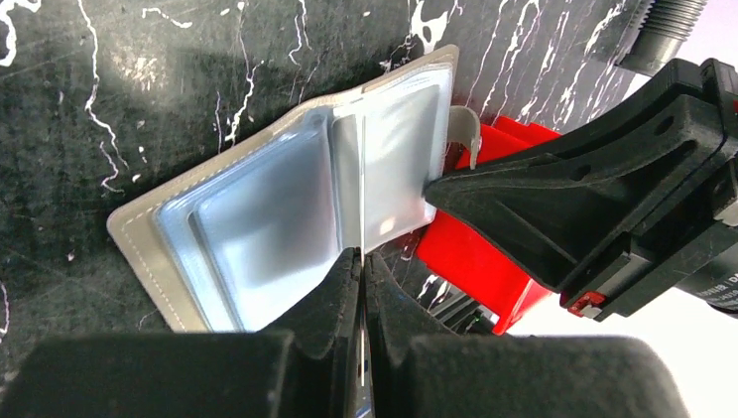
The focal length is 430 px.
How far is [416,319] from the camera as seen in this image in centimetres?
8.7

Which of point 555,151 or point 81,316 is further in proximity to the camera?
point 555,151

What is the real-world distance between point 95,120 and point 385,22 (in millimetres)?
111

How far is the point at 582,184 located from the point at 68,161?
0.564 ft

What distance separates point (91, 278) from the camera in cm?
13.2

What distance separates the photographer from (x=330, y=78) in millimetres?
165

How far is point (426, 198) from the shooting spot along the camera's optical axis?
0.227 m

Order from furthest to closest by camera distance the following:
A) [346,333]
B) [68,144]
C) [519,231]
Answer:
[519,231] > [68,144] > [346,333]

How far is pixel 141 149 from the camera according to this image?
12.3 cm

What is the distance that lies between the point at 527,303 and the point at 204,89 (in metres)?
0.243

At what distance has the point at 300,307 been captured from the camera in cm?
9.4

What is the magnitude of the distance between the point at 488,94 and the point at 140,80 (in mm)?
211

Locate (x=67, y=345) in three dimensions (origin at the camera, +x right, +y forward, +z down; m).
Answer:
(-0.024, 0.033, 0.011)

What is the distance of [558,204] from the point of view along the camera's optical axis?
0.189 metres

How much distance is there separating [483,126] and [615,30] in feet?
0.763

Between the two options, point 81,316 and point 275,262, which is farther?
point 275,262

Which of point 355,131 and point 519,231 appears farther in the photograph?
point 519,231

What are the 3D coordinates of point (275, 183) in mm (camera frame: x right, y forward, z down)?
(-36, 164, -10)

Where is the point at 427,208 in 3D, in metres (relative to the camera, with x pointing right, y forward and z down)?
(0.032, 0.238, -0.001)

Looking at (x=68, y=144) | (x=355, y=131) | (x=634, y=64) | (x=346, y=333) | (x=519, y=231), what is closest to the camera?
(x=346, y=333)

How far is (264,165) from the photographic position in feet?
0.510

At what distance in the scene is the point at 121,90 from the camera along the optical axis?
112mm

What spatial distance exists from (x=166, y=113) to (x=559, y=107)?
0.360m
